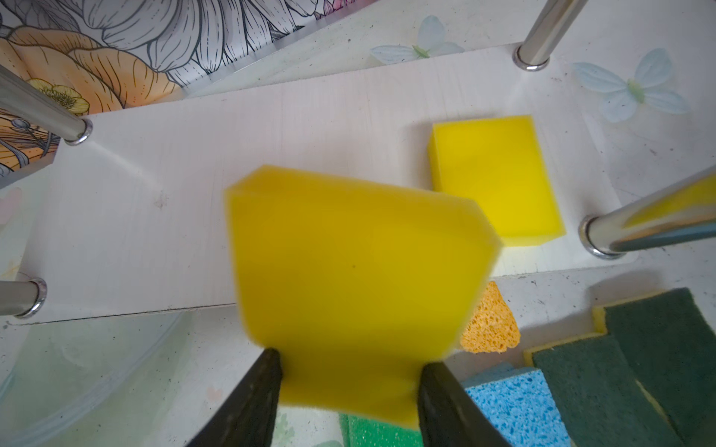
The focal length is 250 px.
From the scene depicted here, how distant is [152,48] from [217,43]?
8.0cm

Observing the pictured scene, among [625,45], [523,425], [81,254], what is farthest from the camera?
[625,45]

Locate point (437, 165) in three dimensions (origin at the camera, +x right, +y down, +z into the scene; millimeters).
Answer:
(63, -34, 181)

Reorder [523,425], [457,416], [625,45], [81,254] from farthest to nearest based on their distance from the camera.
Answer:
[625,45] → [81,254] → [523,425] → [457,416]

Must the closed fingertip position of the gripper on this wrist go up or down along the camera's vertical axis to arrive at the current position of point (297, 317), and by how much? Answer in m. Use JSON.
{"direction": "up", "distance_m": 0.022}

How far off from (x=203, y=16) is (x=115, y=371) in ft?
1.312

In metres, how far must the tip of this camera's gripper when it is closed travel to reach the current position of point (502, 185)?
0.145

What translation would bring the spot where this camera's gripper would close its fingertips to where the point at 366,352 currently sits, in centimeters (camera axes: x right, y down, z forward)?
(0.6, -1.0, -1.4)

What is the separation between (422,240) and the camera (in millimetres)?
63

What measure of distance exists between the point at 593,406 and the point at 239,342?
29.4cm

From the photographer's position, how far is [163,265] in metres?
0.211

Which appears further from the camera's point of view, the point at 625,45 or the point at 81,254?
the point at 625,45

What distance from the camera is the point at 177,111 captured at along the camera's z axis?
261mm

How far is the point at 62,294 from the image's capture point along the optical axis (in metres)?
0.213

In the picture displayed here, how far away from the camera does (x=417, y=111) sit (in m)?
0.228

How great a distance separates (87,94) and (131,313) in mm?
321

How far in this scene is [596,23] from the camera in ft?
1.033

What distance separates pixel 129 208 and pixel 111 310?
0.274 ft

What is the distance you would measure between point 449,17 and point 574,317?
0.366 m

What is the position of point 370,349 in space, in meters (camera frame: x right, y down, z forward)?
(0.007, 0.040, 0.080)

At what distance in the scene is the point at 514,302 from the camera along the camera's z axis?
9.09 inches

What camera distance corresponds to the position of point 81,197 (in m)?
0.241

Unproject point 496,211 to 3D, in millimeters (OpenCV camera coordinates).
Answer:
(96, -2, 164)

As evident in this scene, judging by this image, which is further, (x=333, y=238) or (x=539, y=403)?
(x=539, y=403)

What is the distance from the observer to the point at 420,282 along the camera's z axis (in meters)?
0.068

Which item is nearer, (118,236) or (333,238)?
(333,238)

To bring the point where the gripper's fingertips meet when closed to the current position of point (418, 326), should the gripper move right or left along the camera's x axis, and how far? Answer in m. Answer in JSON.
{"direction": "right", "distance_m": 0.021}
